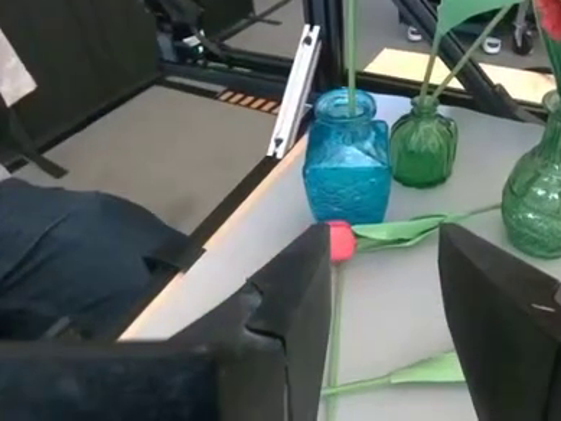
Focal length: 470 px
Suppose an object were set at the exact midpoint of the larger green vase at <557, 196> and the small green vase at <426, 142>. Would it show up left of the larger green vase at <557, 196> in the image? yes
If arms enter from the left and right edges of the photo and the nearer arm always does the grasp, should the right arm take the small green vase at <426, 142>? yes
Turn this picture through a full turn: is the larger green vase at <557, 196> then on the right or left of it? right
